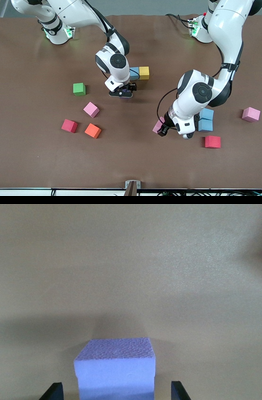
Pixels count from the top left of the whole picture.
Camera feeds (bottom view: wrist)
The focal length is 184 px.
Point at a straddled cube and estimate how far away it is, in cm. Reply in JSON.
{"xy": [115, 384], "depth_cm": 13.2}
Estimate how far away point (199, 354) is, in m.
0.192
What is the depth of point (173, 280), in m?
0.182
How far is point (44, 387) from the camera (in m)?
0.200
